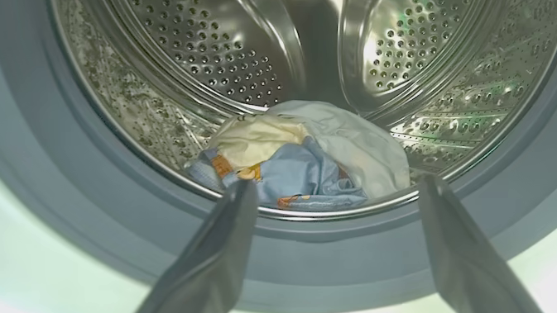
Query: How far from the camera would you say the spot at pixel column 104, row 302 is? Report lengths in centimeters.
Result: 24.4 centimeters
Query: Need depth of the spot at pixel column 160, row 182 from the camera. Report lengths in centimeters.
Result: 26.3 centimeters
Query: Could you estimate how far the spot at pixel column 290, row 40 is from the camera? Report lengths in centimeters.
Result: 45.6 centimeters
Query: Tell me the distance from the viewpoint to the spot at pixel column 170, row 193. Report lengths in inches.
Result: 10.4 inches
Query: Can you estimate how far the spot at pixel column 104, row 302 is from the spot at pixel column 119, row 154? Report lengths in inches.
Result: 3.2 inches
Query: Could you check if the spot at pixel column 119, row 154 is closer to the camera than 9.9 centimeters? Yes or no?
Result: no
